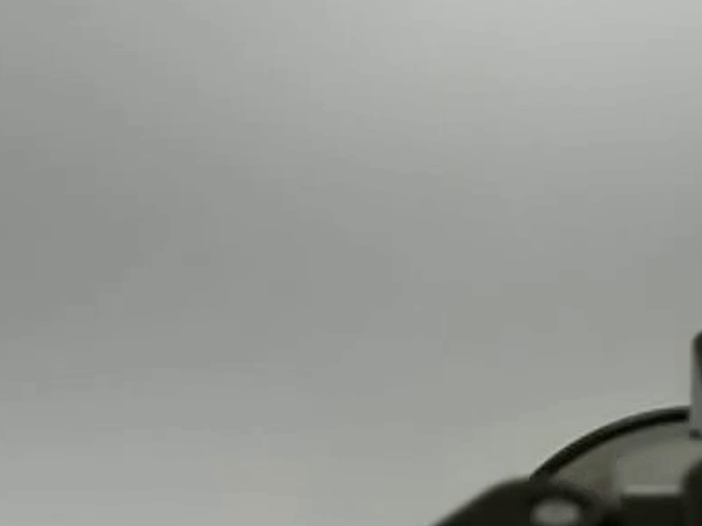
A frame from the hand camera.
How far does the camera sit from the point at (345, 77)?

36.4 centimeters

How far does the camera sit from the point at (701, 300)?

33.6 centimeters

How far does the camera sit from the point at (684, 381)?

33.3 centimeters

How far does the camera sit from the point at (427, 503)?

33.7 centimeters

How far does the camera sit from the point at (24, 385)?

36.1 centimeters

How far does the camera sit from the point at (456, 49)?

36.0 centimeters

